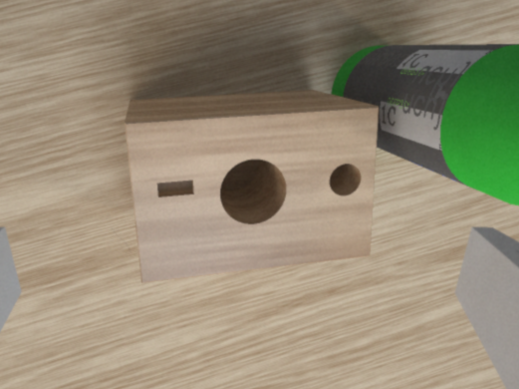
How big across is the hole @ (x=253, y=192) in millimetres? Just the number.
25
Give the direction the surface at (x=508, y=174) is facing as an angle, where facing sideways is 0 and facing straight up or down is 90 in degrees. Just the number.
20
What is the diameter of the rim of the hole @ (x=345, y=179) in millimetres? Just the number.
13
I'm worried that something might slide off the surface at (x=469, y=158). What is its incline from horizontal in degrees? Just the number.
89
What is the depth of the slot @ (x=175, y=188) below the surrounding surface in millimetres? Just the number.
6
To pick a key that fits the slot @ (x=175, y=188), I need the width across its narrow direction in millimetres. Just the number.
5
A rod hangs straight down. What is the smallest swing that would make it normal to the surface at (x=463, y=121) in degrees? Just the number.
90
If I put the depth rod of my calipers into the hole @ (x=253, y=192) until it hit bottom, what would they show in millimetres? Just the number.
44
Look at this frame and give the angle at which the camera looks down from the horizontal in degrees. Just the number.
68
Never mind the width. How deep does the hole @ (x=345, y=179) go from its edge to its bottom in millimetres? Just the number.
18
